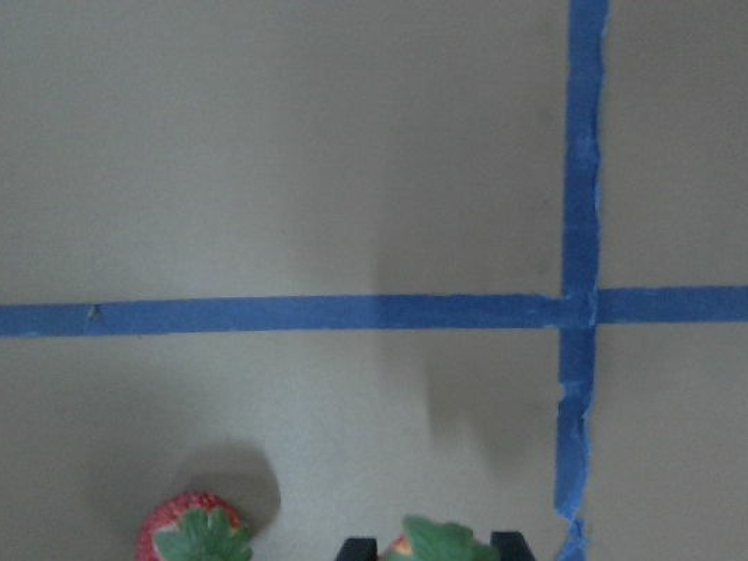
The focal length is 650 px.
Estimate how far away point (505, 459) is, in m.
0.188
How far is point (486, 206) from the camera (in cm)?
17.3
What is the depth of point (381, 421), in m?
0.189
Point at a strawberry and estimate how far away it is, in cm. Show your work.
Position in the image: (191, 554)
Edges: (136, 549), (250, 549)
Span in the image = 250 - 136 = 114 px
Physical span ≈ 3.0 cm
Depth = focal length × physical span / span in the image = 650 × 3.0 / 114 = 17.1 cm
